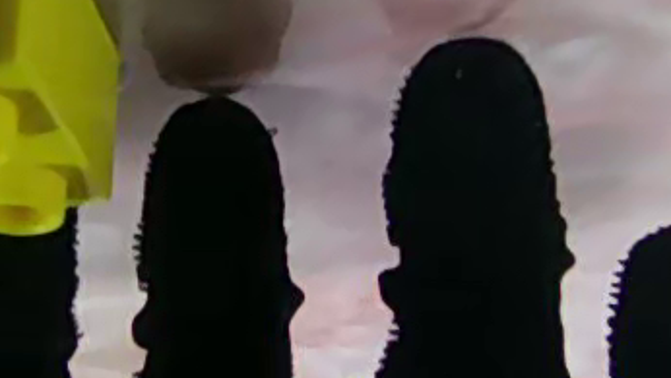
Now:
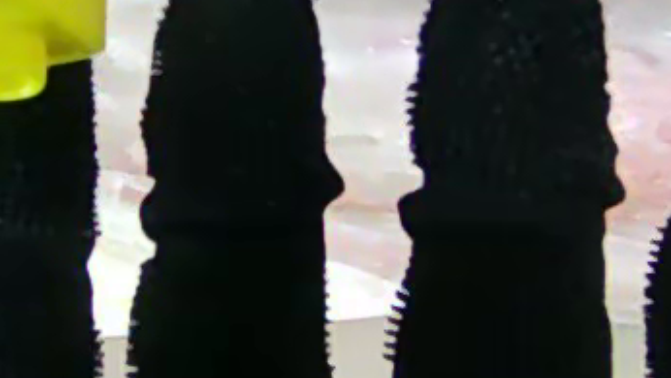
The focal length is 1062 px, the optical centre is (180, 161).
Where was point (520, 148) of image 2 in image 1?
moved
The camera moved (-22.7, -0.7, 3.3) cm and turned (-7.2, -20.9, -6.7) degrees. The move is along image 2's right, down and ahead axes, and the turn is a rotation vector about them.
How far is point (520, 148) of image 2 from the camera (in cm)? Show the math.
Same point in image 1: it moved, so can't triangulate
Depth ≈ 11.0 cm
